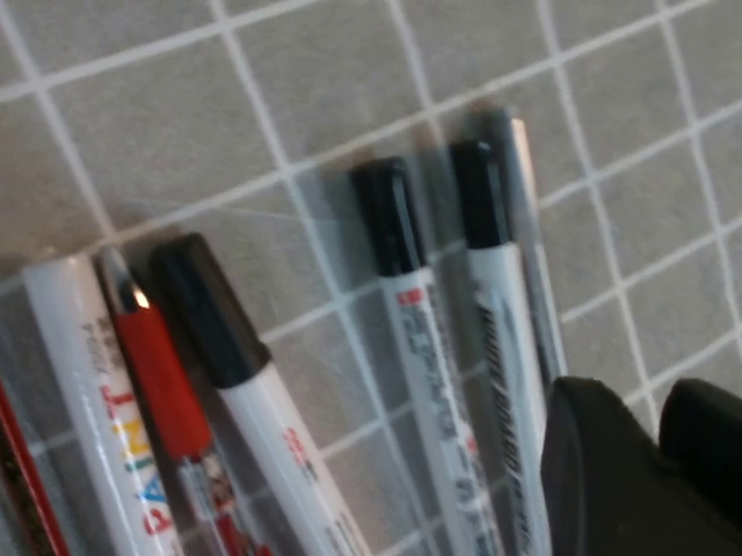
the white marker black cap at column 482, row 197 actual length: 3.0 cm
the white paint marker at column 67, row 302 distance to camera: 15.6 cm
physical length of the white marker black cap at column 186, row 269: 3.7 cm
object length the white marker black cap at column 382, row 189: 3.1 cm
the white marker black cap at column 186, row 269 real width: 1.4 cm
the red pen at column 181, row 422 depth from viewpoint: 17.2 cm
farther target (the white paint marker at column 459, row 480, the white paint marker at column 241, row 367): the white paint marker at column 459, row 480
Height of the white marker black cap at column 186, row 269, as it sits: 1.6 cm
